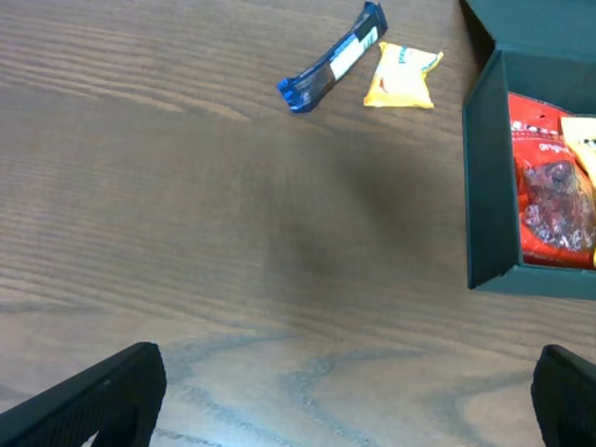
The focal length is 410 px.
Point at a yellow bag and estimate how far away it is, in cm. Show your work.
Pixel: (399, 91)
Endpoints: (398, 105), (408, 49)
Size in the image = sqrt((408 - 398)^2 + (105 - 49)^2) = 57 px
Real size ≈ 5.3 cm
Depth = focal length * real size / size in the image = 410 * 5.3 / 57 = 38.1 cm
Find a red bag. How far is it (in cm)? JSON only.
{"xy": [559, 224], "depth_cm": 31.2}
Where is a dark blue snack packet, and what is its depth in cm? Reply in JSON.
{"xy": [302, 88], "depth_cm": 35.3}
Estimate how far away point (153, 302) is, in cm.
30.6
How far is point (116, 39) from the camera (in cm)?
38.6
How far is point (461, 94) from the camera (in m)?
0.396
